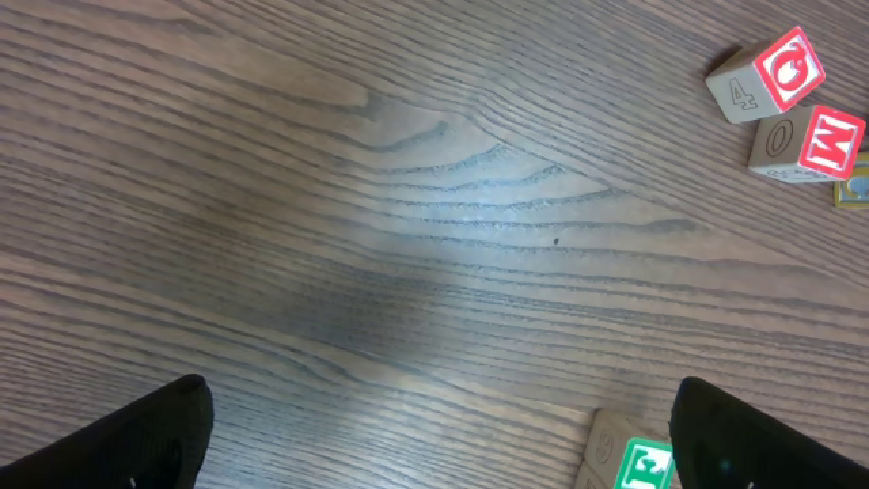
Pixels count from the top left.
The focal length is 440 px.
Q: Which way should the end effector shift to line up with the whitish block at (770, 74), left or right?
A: Right
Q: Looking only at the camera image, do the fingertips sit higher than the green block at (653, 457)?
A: Yes
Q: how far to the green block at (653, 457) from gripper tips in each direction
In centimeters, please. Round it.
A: 11 centimeters to the right, 12 centimeters down and 8 centimeters forward
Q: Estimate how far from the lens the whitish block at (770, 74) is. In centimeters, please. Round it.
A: About 21 centimeters
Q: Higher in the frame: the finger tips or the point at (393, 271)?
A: The point at (393, 271)
